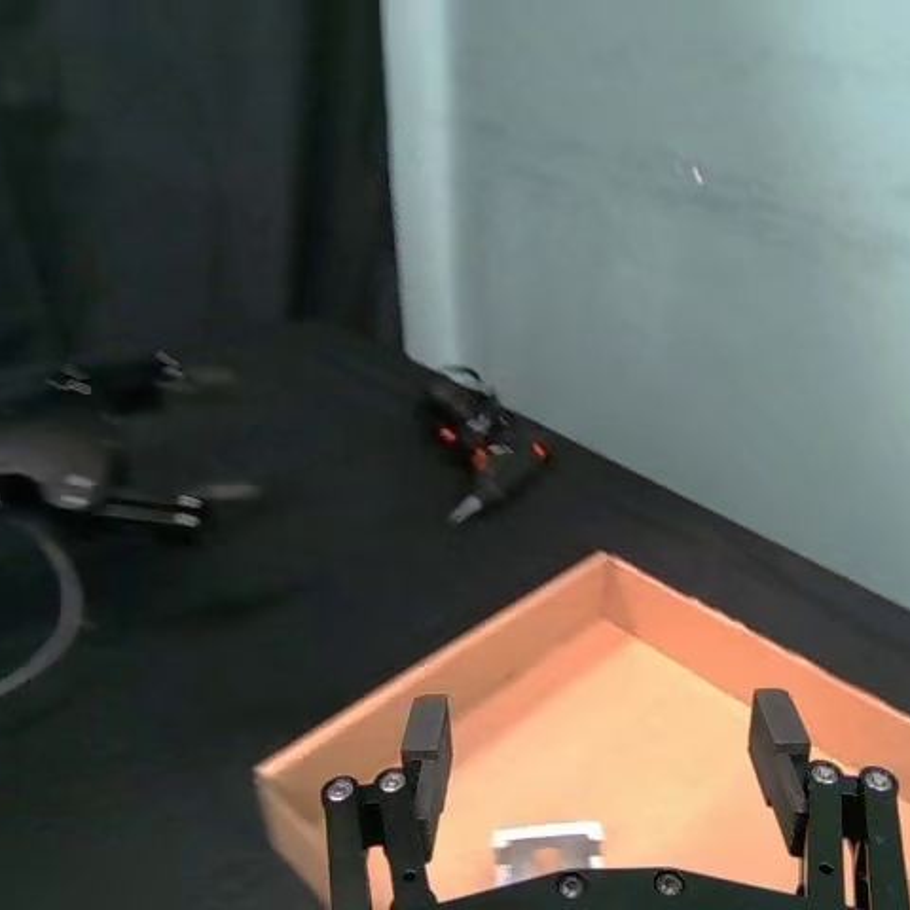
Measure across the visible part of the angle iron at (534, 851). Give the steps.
Physical size ≈ 3.6 cm
Edges: (495, 858), (602, 840)
Size in pixels = √((602 − 495)² + (858 − 840)²) = 109 px
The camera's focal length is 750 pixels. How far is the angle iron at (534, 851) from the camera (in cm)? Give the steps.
Distance = focal length × physical size / size in pixels = 750 × 3.6 / 109 = 24.8 cm
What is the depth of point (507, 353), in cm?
108.9
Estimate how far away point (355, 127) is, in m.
0.92
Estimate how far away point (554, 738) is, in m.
0.34
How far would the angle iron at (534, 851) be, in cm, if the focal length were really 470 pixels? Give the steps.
Distance = focal length × physical size / size in pixels = 470 × 3.6 / 109 = 15.5 cm
